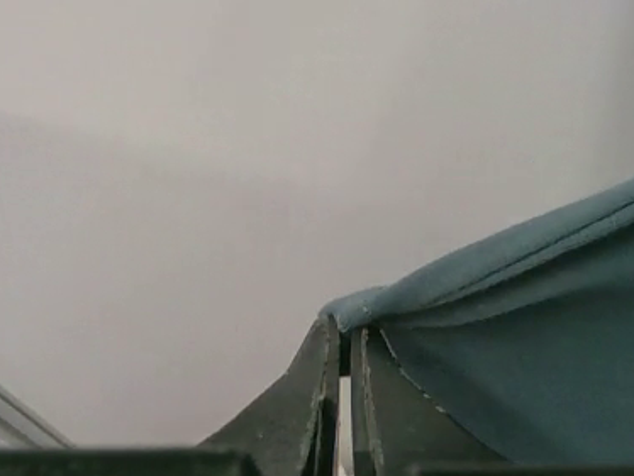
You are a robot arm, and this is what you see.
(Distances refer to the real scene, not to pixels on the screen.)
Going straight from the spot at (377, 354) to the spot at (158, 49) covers 557 millimetres.
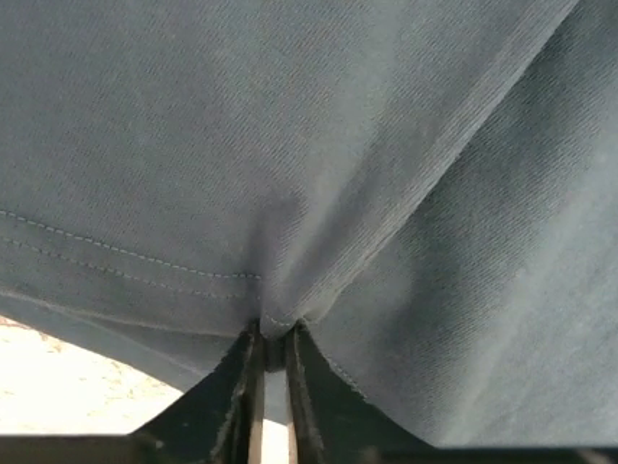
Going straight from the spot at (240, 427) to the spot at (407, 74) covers 83 millimetres.
